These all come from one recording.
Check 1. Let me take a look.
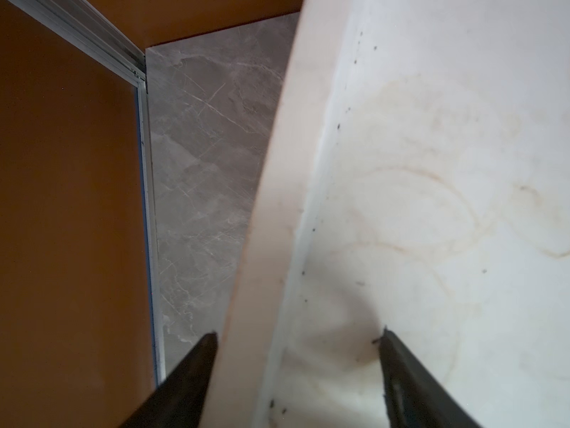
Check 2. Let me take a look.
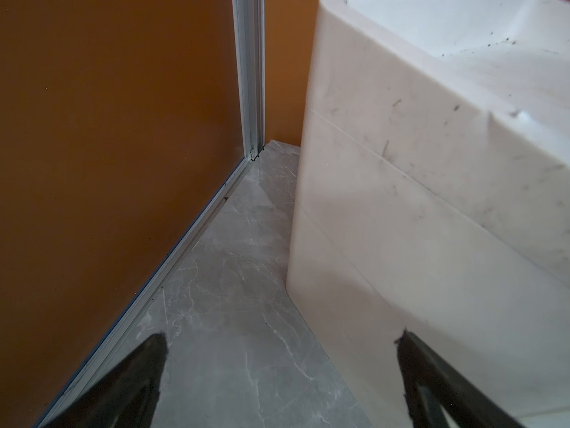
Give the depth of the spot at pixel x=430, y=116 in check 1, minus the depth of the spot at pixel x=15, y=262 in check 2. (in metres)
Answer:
-0.099
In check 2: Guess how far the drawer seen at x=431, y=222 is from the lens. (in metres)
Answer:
0.108
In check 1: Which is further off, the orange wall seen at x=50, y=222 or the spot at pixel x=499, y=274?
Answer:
orange wall seen at x=50, y=222
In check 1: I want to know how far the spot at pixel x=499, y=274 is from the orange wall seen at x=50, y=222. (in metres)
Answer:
0.422
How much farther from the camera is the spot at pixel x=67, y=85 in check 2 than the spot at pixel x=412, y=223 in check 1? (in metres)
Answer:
0.100
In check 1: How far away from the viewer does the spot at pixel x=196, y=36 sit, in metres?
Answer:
0.402
